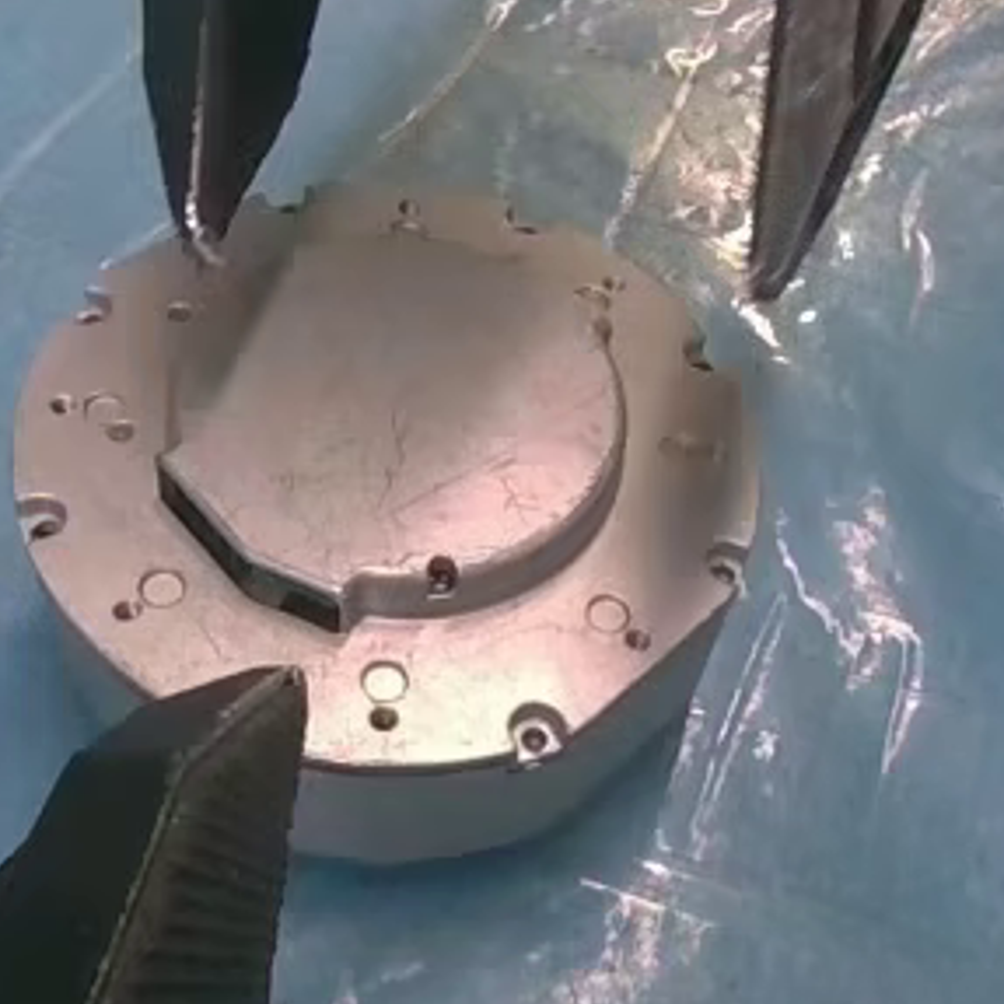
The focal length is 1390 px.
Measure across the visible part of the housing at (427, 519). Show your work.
Actual span: about 9.5 cm
Edges: (127, 255), (662, 727)
Apparent span = sqrt((662 - 127)^2 + (727 - 255)^2) = 713 px
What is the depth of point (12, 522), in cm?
21.0
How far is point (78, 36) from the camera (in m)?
0.285
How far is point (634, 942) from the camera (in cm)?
18.5
